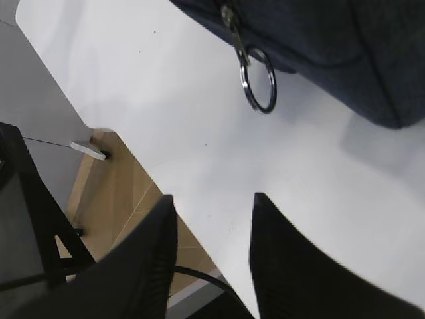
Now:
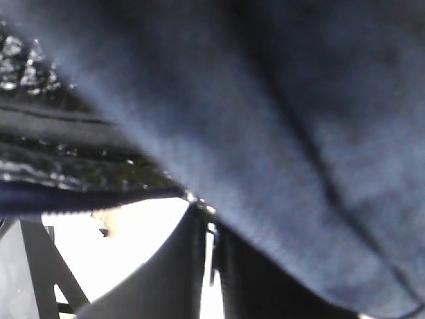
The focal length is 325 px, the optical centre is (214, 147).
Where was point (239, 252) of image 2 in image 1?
on the gripper
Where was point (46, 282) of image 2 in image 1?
[48, 231]
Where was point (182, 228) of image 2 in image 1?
on the gripper
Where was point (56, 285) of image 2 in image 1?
[56, 236]
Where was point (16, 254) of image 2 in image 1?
[15, 209]
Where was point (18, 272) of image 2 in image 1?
[19, 226]
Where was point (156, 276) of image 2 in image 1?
on the gripper
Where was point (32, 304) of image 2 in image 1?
[35, 255]
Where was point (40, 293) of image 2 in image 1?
[43, 243]
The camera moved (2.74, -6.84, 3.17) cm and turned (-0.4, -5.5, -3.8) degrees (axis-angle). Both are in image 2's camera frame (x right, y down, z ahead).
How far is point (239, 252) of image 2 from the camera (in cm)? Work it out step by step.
In image 1: it moves with the camera, so can't triangulate
Estimated depth: about 8.1 cm
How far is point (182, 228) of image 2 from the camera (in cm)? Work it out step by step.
In image 1: it moves with the camera, so can't triangulate
Estimated depth: about 9.2 cm
